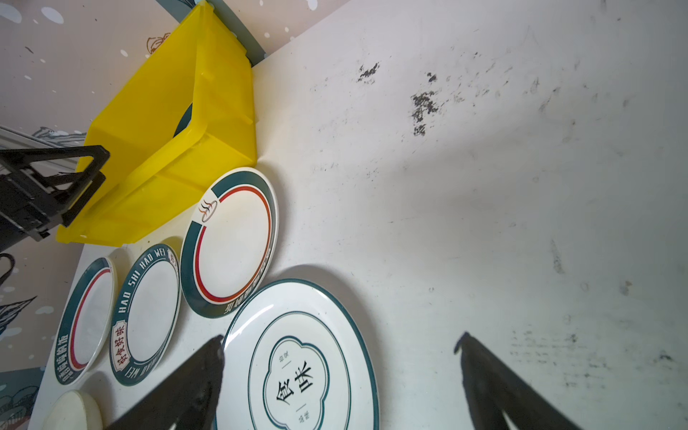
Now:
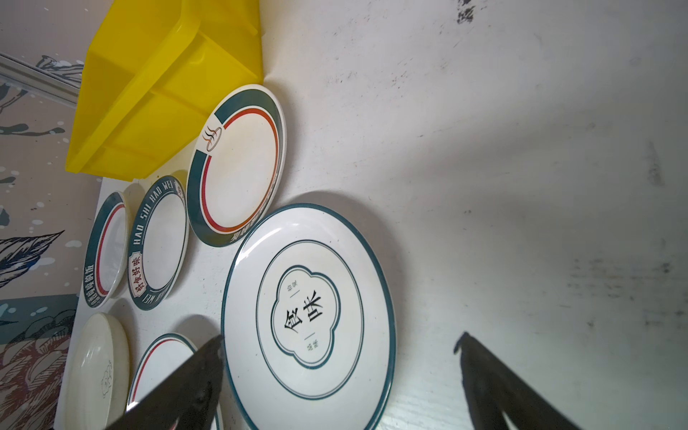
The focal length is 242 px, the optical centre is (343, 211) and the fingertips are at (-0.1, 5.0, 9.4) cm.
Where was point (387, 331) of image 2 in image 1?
[371, 400]
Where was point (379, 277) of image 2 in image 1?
[361, 348]
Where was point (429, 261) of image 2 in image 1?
[404, 331]
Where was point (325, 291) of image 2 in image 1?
[314, 361]
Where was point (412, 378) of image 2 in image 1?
out of view
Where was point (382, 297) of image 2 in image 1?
[365, 366]
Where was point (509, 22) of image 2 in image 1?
[450, 139]
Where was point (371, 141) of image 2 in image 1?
[351, 223]
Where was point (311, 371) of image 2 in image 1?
out of view
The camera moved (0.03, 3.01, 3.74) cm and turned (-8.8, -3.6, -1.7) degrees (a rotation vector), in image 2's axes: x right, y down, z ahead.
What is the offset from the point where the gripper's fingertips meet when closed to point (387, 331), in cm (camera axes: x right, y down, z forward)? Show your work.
Match in image 1: (371, 400)
Lens distortion: small, but non-square pixels can throw off triangulation
Depth by eye ≈ 16.2 cm
Right of the camera ≈ 3.0 cm
Down from the camera ≈ 7.5 cm
Offset = (right, down, depth) − fingertips = (3.0, 7.5, 16.2) − (-0.1, 5.0, 9.4) = (3.1, 2.5, 6.8) cm
Between the fingers? no
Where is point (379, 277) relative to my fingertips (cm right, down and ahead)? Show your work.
Match in image 1: (361, 348)
Lens distortion: small, but non-square pixels can throw off triangulation
Depth by eye ≈ 16.4 cm
Right of the camera ≈ 2.5 cm
Down from the camera ≈ 4.2 cm
Offset = (right, down, depth) − fingertips = (2.5, 4.2, 16.4) − (-0.1, 5.0, 9.4) = (2.6, -0.8, 7.0) cm
Between the fingers? no
